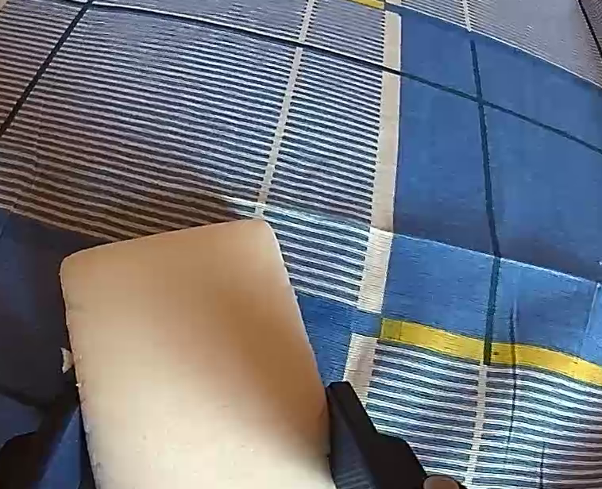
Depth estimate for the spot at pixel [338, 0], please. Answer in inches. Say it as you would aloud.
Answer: eight inches
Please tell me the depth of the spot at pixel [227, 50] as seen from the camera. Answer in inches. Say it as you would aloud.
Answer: seven inches
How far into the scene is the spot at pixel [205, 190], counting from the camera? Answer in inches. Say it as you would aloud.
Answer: six inches
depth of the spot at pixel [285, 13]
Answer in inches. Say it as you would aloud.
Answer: eight inches
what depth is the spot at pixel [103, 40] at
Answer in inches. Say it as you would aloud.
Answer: seven inches
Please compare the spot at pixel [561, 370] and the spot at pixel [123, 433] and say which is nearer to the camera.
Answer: the spot at pixel [123, 433]
